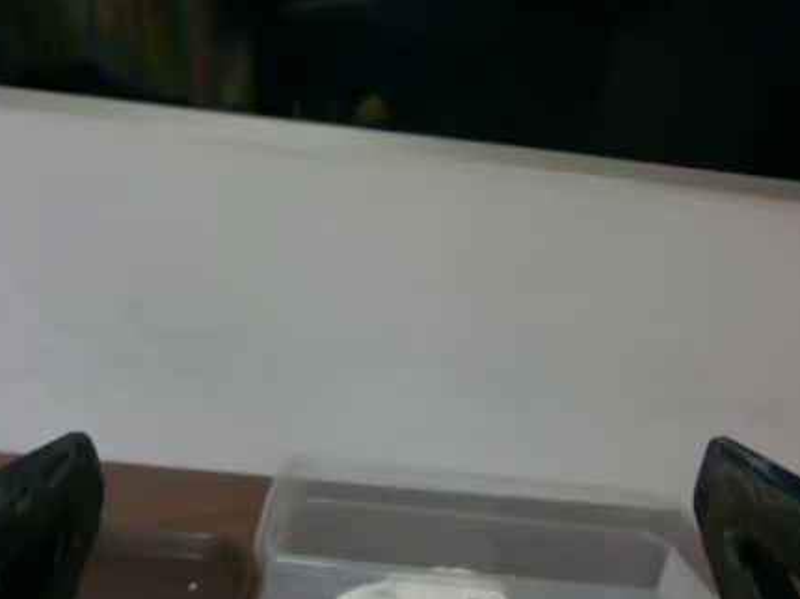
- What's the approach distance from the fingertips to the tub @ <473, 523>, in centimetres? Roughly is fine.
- 29 cm.
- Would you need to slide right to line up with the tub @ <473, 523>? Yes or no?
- Yes.
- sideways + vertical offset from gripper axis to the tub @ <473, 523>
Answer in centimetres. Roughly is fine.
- 6 cm to the right / 32 cm down.
